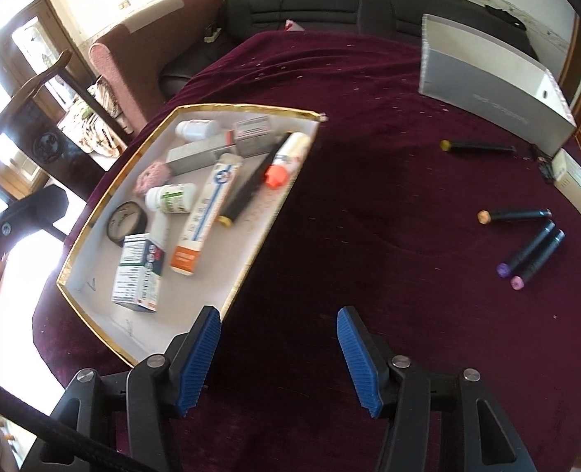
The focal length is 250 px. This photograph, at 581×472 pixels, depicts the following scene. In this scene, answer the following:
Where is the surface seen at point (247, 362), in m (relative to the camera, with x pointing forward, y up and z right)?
(0.198, -0.109, -0.036)

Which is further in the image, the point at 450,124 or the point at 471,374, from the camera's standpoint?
the point at 450,124

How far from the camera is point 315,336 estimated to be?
0.664 ft

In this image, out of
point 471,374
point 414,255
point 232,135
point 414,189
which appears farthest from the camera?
point 232,135

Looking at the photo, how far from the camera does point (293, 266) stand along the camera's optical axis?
233 mm

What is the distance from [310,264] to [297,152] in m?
0.121

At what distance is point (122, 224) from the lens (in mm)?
284

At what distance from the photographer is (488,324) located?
18.0 cm

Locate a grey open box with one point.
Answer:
(492, 97)

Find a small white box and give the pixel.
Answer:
(575,184)

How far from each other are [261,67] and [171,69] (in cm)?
100.7

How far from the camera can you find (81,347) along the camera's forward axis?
207mm

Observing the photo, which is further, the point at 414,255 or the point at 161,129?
the point at 161,129

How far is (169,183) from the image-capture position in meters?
0.299

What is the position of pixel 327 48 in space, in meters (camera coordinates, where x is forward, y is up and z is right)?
(0.435, 0.405, 0.085)

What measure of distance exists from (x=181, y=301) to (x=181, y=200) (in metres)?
0.106

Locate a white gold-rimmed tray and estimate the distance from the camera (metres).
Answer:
(245,266), 0.195 metres

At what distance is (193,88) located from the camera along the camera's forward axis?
409 millimetres

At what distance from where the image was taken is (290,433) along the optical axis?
0.165 m

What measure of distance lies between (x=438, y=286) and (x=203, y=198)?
25.1cm
